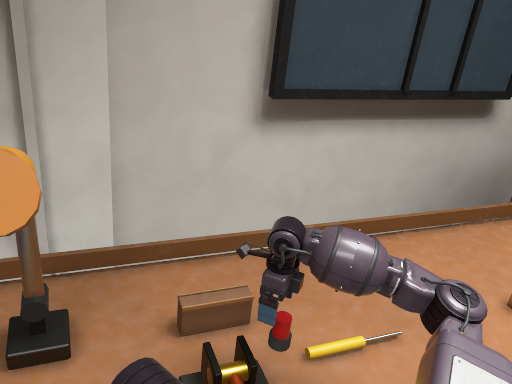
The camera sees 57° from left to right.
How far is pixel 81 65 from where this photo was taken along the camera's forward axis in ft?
5.965

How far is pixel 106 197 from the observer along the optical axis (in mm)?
2103

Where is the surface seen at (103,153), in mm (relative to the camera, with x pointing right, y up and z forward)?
(-654, 165, 2007)

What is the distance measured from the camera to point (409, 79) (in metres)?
2.430

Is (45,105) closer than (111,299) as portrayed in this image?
No

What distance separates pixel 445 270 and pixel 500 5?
5.282ft

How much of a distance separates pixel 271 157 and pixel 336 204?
57.9cm

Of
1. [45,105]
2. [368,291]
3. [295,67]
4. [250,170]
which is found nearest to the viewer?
[368,291]

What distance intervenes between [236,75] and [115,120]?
0.603 m

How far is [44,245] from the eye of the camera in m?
2.056

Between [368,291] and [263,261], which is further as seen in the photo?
[263,261]

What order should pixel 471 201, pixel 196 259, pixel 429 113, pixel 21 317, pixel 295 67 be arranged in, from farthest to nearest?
1. pixel 471 201
2. pixel 429 113
3. pixel 295 67
4. pixel 196 259
5. pixel 21 317

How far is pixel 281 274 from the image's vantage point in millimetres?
955

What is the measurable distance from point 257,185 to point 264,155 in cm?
17.8

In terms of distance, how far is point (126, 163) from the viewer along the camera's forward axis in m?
2.234

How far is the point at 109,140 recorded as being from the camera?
6.533ft

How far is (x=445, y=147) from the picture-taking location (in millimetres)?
2955

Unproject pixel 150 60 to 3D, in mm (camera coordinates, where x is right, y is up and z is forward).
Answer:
(-465, 579, 2060)

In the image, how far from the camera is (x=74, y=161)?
6.487 feet

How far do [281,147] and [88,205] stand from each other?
3.362 feet

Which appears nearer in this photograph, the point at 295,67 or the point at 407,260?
the point at 407,260

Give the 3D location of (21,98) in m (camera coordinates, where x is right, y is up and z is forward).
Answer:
(-0.881, 0.351, 1.757)

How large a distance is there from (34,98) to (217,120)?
0.831 m
